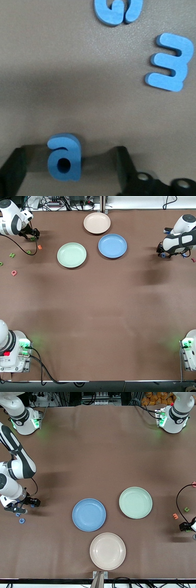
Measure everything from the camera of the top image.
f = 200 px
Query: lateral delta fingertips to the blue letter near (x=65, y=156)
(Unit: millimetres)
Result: left 3 mm
